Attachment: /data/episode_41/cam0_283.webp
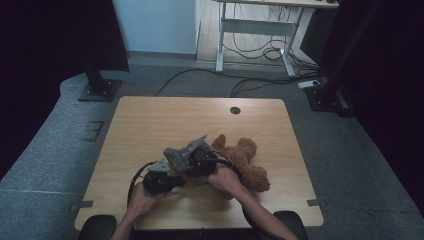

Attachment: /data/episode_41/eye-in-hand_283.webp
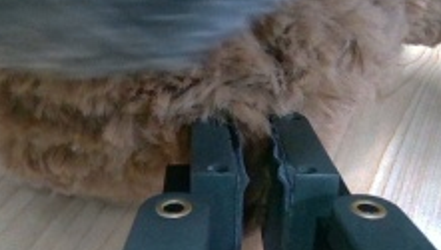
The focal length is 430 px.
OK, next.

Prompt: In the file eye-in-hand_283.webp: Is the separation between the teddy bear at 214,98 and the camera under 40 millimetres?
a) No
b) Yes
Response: a

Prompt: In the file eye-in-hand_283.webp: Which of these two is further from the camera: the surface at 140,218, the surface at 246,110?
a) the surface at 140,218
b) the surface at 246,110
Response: b

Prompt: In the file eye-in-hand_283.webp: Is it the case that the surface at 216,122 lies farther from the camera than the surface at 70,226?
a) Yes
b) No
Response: b

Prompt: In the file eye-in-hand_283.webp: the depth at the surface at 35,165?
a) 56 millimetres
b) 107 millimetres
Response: b

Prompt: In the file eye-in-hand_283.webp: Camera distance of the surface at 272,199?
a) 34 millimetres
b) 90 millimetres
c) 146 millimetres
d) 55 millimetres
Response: b

